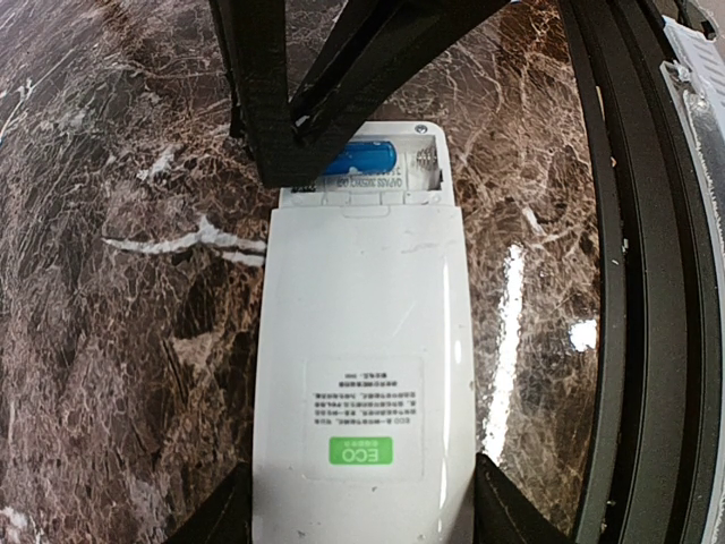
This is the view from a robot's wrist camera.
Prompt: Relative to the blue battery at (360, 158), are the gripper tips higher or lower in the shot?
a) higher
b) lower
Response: b

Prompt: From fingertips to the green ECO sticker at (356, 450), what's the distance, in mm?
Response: 15 mm

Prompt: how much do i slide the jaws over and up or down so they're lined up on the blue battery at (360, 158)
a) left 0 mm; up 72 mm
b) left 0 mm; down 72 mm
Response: a

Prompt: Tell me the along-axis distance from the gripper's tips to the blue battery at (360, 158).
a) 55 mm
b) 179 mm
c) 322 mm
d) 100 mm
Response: a

